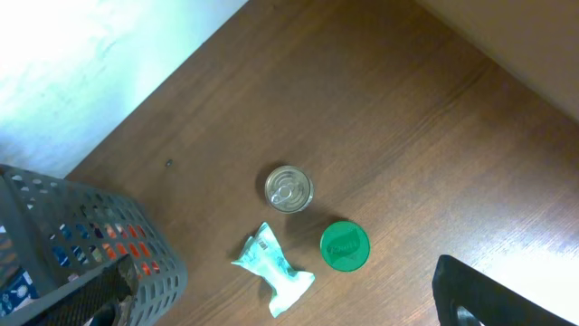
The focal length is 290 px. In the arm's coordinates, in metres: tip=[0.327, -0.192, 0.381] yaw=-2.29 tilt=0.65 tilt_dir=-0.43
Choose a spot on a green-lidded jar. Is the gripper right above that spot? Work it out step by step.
Green-lidded jar: at (345, 244)
Spot straight below the gripper: (336, 231)
Offset right in the image ≈ 0.012 m
Offset up in the image ≈ -0.016 m
Image right, in the arm's axes = (cos(yaw), sin(yaw)) = (cos(-2.29), sin(-2.29)) = (-0.659, -0.752)
Image up, in the arm's axes = (-sin(yaw), cos(yaw)) = (0.752, -0.659)
Move = offset right × image right + offset up × image up = 0.012 × (-0.659, -0.752) + (-0.016) × (0.752, -0.659) = (-0.020, 0.002) m
Goal = tip + move = (0.327, -0.192) + (-0.020, 0.002) = (0.307, -0.190) m
Length of the move = √((-0.020)² + 0.002²) = 0.02010 m
Lined up (within 0.02 m)? 0.02010 ≥ 0.02, so no
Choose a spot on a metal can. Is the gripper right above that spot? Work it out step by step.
Metal can: at (288, 182)
Spot straight below the gripper: (336, 231)
Offset right in the image ≈ -0.077 m
Offset up in the image ≈ 0.074 m
Image right, in the arm's axes = (cos(yaw), sin(yaw)) = (cos(-2.29), sin(-2.29)) = (-0.659, -0.752)
Image up, in the arm's axes = (-sin(yaw), cos(yaw)) = (0.752, -0.659)
Move = offset right × image right + offset up × image up = -0.077 × (-0.659, -0.752) + 0.074 × (0.752, -0.659) = (0.106, 0.009) m
Goal = tip + move = (0.327, -0.192) + (0.106, 0.009) = (0.433, -0.183) m
Length of the move = √(0.106² + 0.009²) = 0.106 m
Lined up (within 0.02 m)? 0.106 ≥ 0.02, so no
